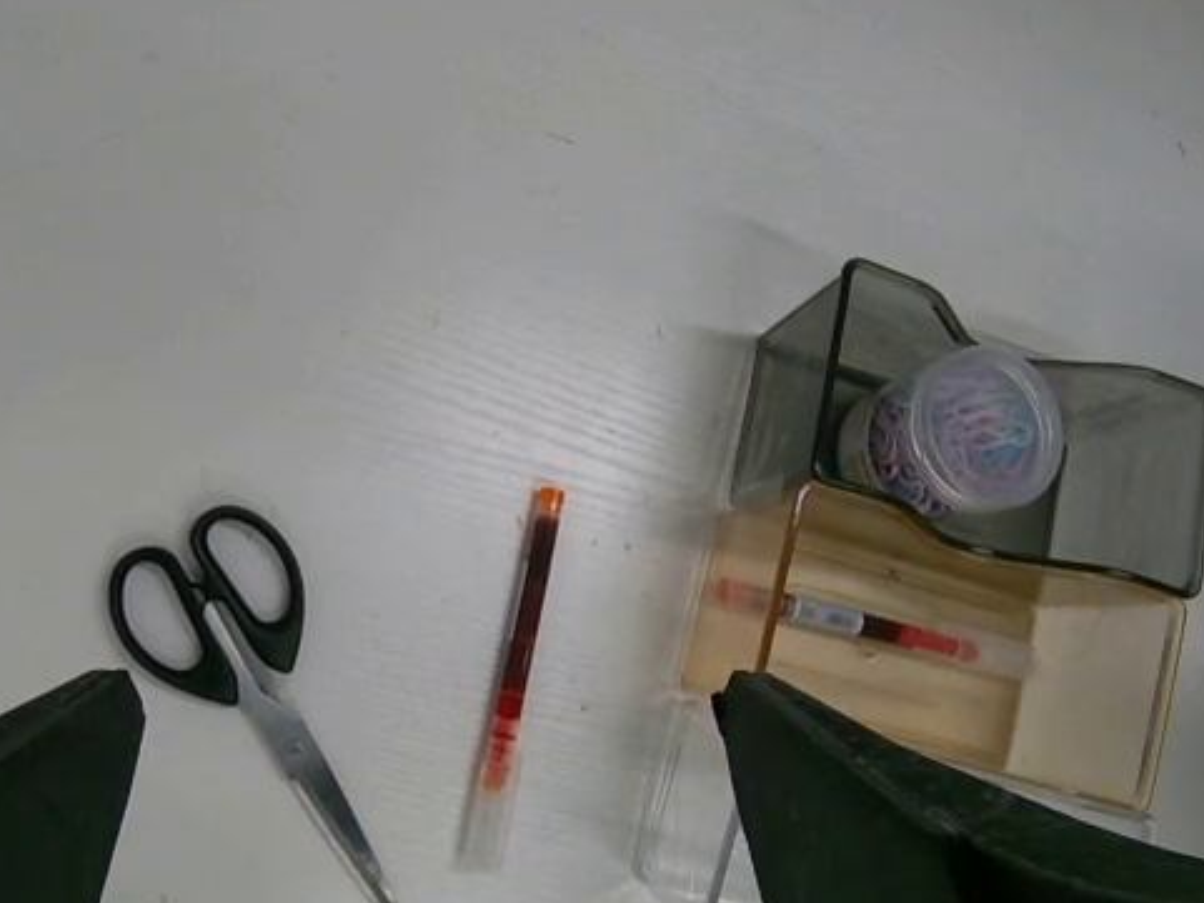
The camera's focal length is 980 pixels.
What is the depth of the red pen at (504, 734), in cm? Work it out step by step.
Real span ≈ 14.2 cm
Edge pixels: (478, 870), (554, 487)
Apparent span = sqrt((554 - 478)^2 + (870 - 487)^2) = 390 px
Depth = focal length * real span / apparent span = 980 * 14.2 / 390 = 35.7 cm
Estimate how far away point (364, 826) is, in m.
0.348
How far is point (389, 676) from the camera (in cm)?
35.1
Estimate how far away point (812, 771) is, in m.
0.114
